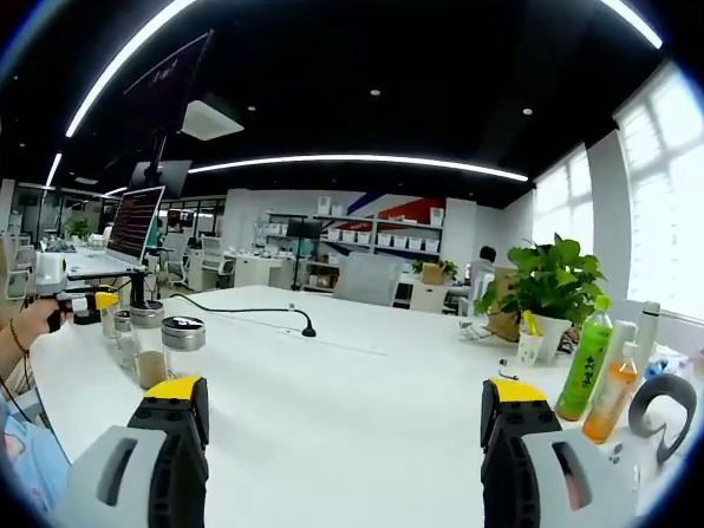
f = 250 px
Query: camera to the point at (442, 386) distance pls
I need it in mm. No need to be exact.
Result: 400 millimeters.
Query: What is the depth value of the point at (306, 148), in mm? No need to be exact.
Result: 3712 millimeters.
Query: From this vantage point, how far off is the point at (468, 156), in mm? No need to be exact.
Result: 3211 millimeters.
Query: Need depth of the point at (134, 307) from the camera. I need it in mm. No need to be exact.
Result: 228 millimeters.
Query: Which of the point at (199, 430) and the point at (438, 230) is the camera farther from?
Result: The point at (438, 230).
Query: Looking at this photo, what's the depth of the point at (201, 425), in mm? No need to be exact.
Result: 69 millimeters.
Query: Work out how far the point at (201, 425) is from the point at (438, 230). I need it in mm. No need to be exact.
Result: 5365 millimeters.
